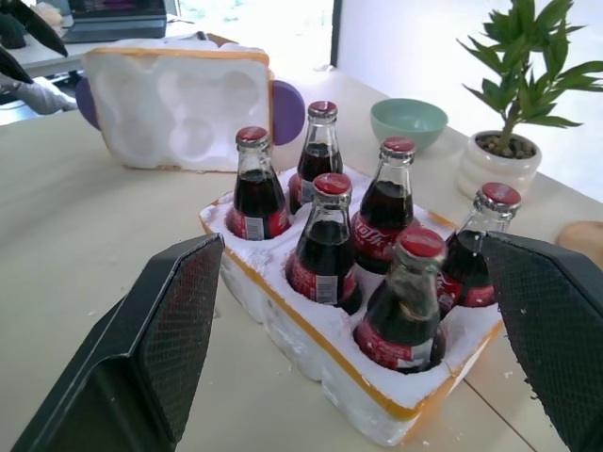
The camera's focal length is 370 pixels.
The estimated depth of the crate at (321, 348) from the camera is 0.268 m.
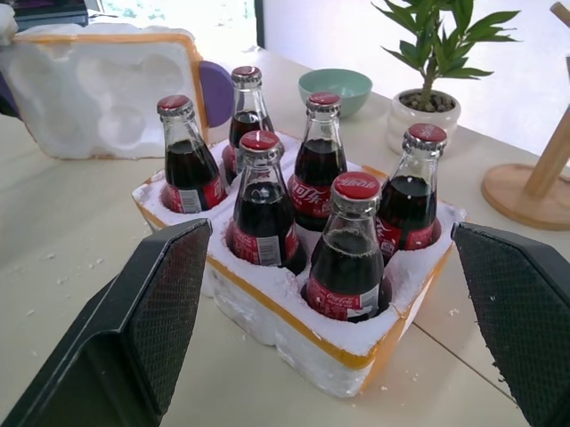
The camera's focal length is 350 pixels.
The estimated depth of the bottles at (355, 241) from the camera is 0.207 m.
